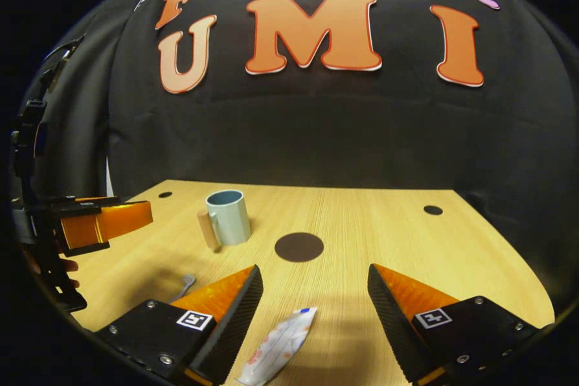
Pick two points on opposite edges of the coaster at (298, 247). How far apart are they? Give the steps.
Physical size ≈ 8.3 cm
Opposite edges: (274, 247), (323, 247)
Apparent size = 323 − 274 = 49 px
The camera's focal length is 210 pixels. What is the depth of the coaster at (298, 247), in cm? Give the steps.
Depth = focal length × physical size ÷ apparent size = 210 × 8.3 ÷ 49 = 35.6 cm
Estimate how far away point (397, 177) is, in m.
0.544
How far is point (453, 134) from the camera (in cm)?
45.3
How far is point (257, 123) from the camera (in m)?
0.539
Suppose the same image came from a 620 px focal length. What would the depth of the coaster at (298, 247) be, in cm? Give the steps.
Depth = focal length × physical size ÷ apparent size = 620 × 8.3 ÷ 49 = 105.0 cm
